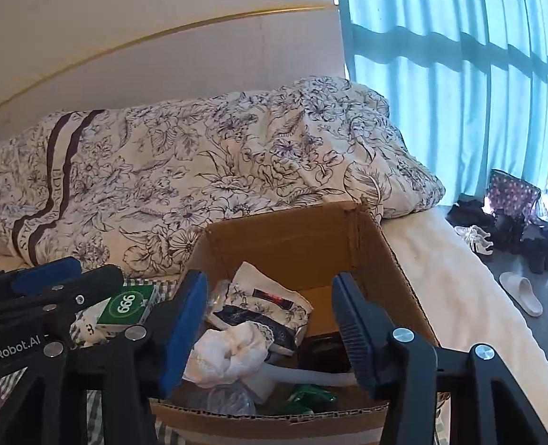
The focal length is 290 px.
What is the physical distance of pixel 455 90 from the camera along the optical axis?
3.748 ft

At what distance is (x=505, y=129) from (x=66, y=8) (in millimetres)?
2532

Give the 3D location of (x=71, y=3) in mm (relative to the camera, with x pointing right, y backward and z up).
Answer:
(-1034, -891, 1086)

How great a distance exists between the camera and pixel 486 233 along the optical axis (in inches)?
49.37

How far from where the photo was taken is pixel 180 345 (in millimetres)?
89

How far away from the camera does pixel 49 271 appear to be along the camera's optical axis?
162mm

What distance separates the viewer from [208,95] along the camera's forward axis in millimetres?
1157

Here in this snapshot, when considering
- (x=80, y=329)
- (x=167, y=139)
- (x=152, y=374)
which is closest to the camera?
(x=152, y=374)

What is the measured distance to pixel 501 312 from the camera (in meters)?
0.330

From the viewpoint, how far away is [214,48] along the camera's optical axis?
105.6 cm

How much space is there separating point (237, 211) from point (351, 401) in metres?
0.389

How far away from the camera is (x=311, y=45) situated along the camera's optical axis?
3.436 feet

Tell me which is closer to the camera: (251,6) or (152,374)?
(152,374)

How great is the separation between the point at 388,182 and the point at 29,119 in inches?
72.27

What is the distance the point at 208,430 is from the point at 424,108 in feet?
4.873

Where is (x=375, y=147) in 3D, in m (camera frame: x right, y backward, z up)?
(0.223, -0.602, 0.162)

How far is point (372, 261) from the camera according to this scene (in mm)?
356

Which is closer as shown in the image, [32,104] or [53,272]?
[53,272]

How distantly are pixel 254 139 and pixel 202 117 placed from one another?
0.667 feet

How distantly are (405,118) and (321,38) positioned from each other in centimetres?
56.6

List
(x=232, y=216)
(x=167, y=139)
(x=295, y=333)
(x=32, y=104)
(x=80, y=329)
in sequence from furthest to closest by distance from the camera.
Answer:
(x=32, y=104) → (x=167, y=139) → (x=232, y=216) → (x=80, y=329) → (x=295, y=333)

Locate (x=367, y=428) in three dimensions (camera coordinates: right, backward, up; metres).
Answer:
(0.064, -0.158, -0.144)

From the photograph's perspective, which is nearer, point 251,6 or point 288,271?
point 288,271
